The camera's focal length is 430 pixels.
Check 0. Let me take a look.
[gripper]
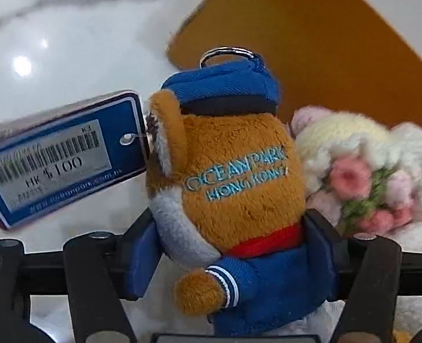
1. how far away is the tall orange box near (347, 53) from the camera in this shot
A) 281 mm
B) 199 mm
B
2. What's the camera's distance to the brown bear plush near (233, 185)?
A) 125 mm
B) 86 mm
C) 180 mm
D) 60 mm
A
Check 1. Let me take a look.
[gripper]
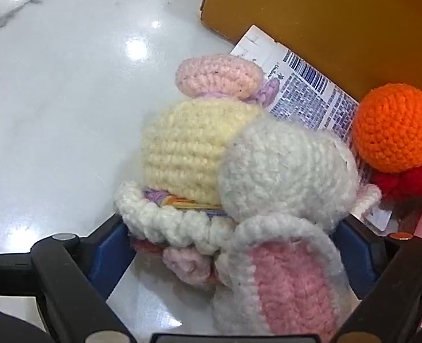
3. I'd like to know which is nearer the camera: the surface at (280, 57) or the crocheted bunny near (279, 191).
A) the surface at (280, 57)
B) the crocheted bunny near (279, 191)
B
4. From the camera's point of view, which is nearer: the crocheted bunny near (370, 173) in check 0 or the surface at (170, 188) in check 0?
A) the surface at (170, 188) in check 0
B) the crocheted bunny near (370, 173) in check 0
A
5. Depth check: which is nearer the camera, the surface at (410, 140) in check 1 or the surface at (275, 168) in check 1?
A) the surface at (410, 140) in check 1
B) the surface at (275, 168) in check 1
B
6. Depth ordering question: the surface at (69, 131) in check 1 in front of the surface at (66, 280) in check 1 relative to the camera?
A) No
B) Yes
A
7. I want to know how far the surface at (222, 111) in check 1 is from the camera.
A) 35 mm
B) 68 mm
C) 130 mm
C
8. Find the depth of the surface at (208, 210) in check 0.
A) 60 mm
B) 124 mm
B
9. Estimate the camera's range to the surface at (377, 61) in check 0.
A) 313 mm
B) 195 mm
B
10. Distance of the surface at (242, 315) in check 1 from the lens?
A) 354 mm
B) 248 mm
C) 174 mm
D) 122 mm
D
